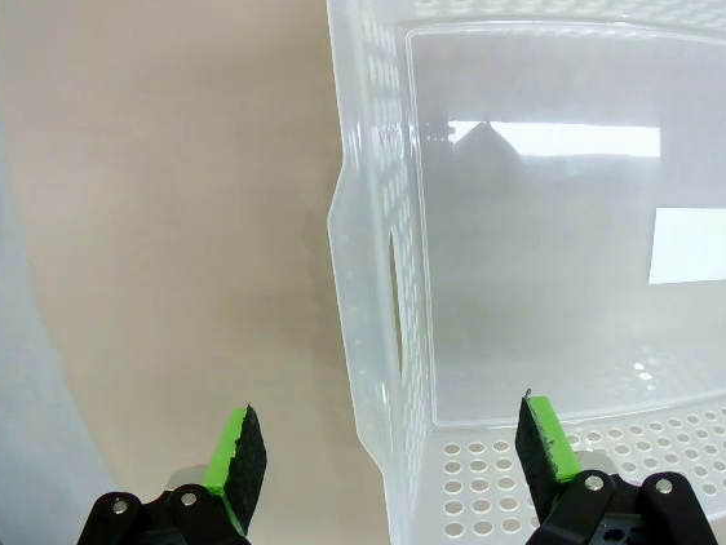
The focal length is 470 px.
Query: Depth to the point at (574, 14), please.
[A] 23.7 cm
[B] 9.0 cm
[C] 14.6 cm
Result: C
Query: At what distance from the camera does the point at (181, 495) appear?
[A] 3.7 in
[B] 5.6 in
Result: A
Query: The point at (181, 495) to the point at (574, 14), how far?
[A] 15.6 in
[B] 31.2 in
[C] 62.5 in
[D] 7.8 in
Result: D
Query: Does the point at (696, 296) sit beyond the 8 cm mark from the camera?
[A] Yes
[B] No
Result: A
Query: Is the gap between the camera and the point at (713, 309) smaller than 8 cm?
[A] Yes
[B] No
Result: B
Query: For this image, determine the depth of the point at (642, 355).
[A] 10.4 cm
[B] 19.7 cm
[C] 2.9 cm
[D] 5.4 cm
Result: B
